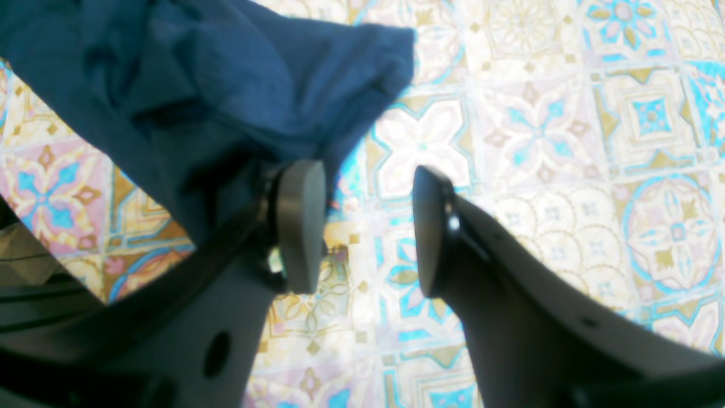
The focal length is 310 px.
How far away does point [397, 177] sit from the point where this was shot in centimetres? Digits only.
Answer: 22.4
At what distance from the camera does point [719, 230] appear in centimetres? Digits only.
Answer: 22.6
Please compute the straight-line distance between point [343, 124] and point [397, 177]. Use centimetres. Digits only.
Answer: 5.5
